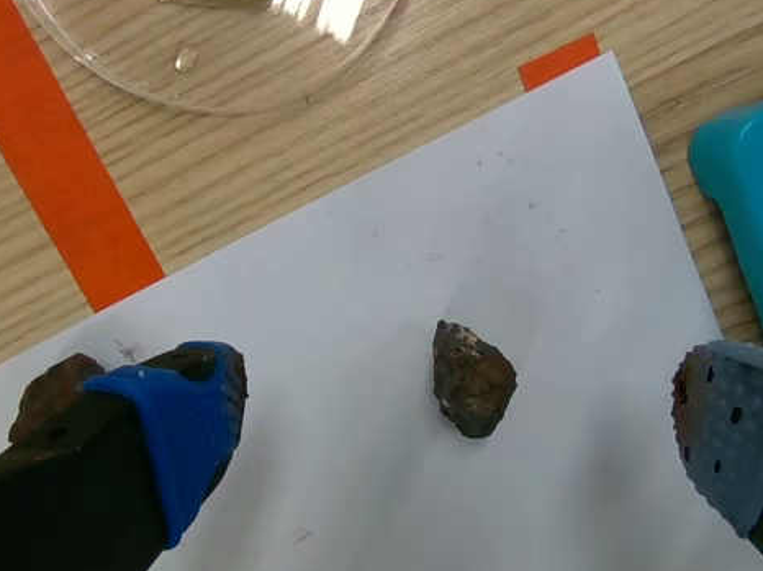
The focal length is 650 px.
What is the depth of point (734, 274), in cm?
16.0
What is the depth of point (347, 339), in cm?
15.9
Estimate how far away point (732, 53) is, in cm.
15.0
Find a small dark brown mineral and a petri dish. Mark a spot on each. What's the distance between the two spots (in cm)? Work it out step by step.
Small dark brown mineral: pixel (475, 380), depth ≈ 14.4 cm
Petri dish: pixel (192, 43), depth ≈ 14.4 cm
Gap in the image plane ≈ 9.9 cm
Depth gap = 14.4 - 14.4 = 0.0 cm
Distance = sqrt(gap in the image plane^2 + depth gap^2) = sqrt(9.9^2 + 0.0^2) = 9.9 cm
